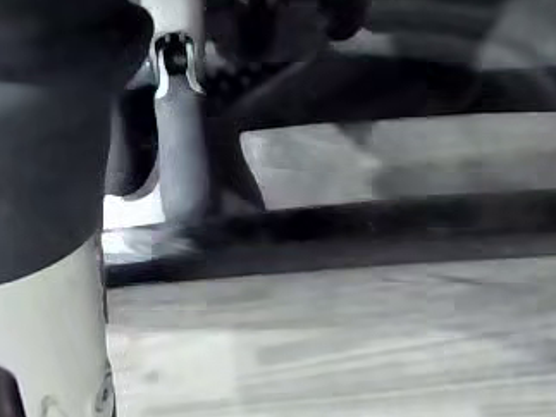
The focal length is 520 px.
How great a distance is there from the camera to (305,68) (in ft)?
0.520

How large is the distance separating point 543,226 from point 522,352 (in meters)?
0.551

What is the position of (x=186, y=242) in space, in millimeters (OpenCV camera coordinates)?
(-24, 8, 133)

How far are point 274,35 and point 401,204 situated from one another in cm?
5.8

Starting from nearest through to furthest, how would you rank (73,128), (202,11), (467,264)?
(73,128) < (202,11) < (467,264)

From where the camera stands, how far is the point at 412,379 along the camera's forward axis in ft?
2.436

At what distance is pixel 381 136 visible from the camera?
0.172 meters

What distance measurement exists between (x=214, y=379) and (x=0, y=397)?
1.046 metres

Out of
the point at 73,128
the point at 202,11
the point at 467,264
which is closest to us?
the point at 73,128

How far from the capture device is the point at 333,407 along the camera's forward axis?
83.3 centimetres

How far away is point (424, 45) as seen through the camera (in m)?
0.187

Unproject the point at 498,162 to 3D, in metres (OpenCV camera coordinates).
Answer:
(0.064, -0.014, 0.168)

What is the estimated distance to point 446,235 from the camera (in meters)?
0.151

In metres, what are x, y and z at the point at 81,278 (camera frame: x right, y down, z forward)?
(-0.023, 0.008, 0.060)

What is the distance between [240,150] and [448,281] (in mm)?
77

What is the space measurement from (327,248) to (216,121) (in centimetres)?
4.4

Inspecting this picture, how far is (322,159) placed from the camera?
0.152 metres

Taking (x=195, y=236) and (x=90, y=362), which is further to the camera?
(x=195, y=236)

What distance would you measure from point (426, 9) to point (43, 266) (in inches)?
6.16

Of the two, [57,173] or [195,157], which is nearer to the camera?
[57,173]

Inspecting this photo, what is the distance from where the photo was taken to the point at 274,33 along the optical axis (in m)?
0.142

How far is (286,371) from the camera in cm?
90.9
